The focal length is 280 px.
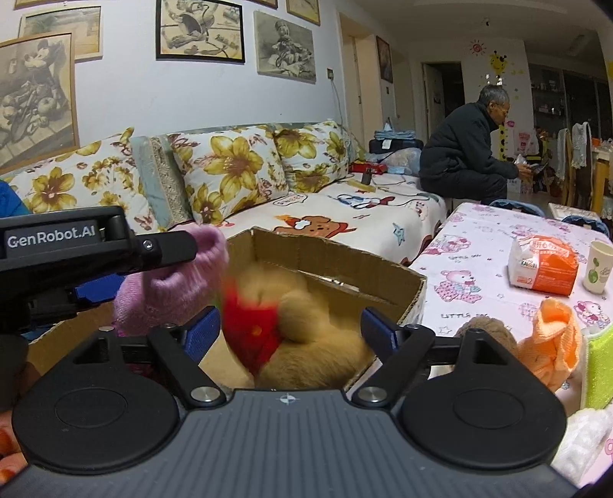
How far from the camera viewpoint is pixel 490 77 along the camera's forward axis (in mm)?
2426

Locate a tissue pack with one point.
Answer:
(544, 264)

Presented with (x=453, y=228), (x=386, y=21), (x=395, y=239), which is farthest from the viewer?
(x=386, y=21)

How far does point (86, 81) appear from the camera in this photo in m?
0.69

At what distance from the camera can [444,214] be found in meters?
1.22

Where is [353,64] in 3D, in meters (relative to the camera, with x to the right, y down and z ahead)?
(0.607, -1.720, 2.308)

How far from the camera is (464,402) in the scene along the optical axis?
0.05 metres

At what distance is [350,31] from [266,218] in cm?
227.5

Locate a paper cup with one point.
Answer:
(598,268)

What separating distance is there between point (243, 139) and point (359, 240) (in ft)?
1.88

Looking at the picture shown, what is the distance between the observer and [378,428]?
0.04 metres

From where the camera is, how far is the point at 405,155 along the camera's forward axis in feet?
5.13

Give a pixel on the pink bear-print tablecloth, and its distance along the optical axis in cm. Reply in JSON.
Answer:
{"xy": [479, 261], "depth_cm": 40.7}

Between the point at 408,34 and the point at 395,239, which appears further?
the point at 408,34

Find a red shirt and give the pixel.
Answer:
[253, 328]

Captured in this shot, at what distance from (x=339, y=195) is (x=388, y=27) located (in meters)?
2.69

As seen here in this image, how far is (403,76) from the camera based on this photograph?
2.85 m

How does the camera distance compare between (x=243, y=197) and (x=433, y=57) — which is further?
(x=433, y=57)

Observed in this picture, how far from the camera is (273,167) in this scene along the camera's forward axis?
109.5 cm

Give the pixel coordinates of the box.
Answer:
[383, 276]

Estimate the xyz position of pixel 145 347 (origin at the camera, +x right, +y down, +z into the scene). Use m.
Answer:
(-0.046, 0.033, 0.077)

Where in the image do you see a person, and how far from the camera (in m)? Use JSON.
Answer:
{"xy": [471, 149], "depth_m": 1.027}

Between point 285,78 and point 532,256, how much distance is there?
1.53m
